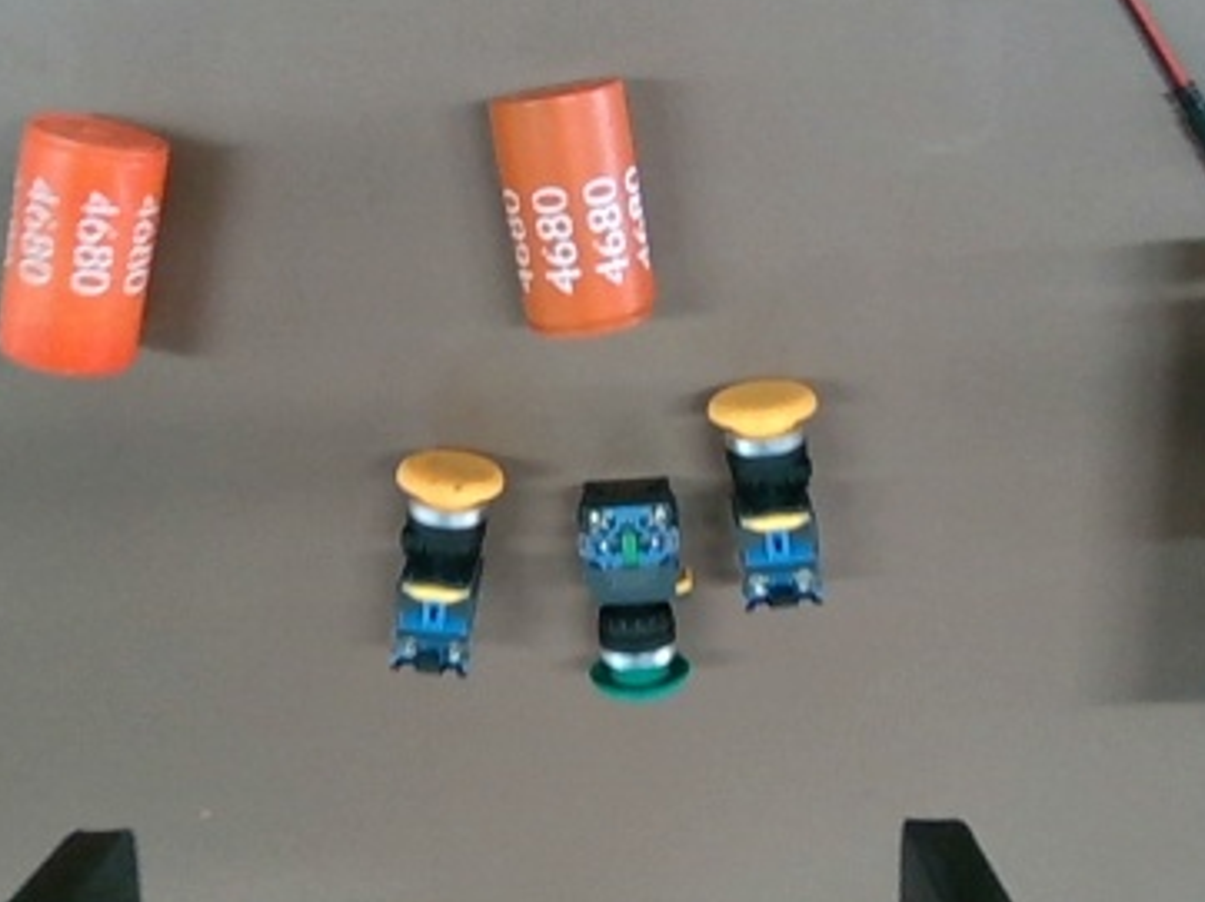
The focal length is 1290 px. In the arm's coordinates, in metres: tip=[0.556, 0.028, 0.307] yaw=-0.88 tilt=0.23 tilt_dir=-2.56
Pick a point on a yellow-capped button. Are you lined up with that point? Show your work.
Yellow-capped button: pixel (447, 477)
Going straight down, the gripper lands at: (596, 298)
Gap right in the picture ≈ -0.056 m
Gap up in the picture ≈ -0.069 m
Picture right, in the arm's axes = (cos(yaw), sin(yaw)) = (cos(-0.88), sin(-0.88)) = (0.637, -0.771)
Picture up, in the arm's axes = (-sin(yaw), cos(yaw)) = (0.771, 0.637)
Move = gap right × picture right + gap up × picture up = -0.056 × (0.637, -0.771) + (-0.069) × (0.771, 0.637) = (-0.089, -0.001) m
Target = tip + move = (0.556, 0.028) + (-0.089, -0.001) = (0.467, 0.027) m
Distance to move = √((-0.089)² + (-0.001)²) = 0.089 m
Lined up (within 0.02 m)? 0.089 ≥ 0.02, so no
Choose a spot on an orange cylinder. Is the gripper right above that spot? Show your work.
Orange cylinder: pixel (84, 218)
Going straight down, the gripper lands at: (596, 298)
Gap right in the picture ≈ -0.166 m
Gap up in the picture ≈ 0.030 m
Picture right, in the arm's axes = (cos(yaw), sin(yaw)) = (cos(-0.88), sin(-0.88)) = (0.637, -0.771)
Picture up, in the arm's axes = (-sin(yaw), cos(yaw)) = (0.771, 0.637)
Move = gap right × picture right + gap up × picture up = -0.166 × (0.637, -0.771) + 0.030 × (0.771, 0.637) = (-0.083, 0.147) m
Target = tip + move = (0.556, 0.028) + (-0.083, 0.147) = (0.473, 0.175) m
Distance to move = √((-0.083)² + 0.147²) = 0.169 m
Lined up (within 0.02 m)? 0.169 ≥ 0.02, so no
